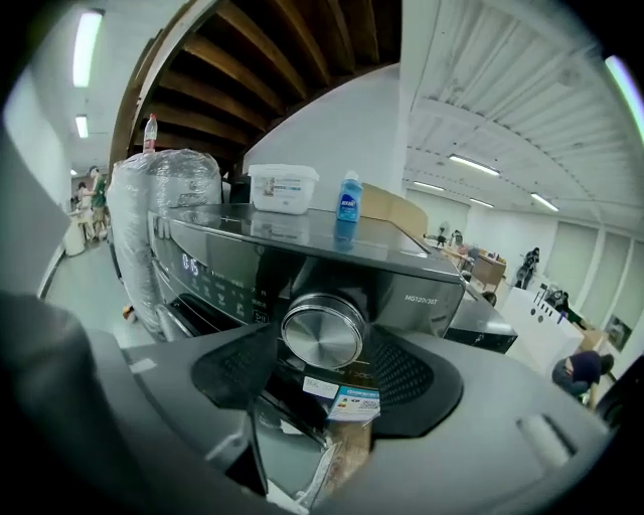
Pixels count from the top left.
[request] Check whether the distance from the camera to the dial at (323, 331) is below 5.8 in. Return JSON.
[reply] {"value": true}
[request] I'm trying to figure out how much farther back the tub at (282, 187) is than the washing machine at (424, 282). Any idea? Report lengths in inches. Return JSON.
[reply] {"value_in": 8.7}
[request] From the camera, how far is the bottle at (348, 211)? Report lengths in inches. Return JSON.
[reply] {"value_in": 13.2}
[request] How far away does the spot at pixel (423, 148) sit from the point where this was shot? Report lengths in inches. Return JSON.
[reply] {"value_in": 108.6}
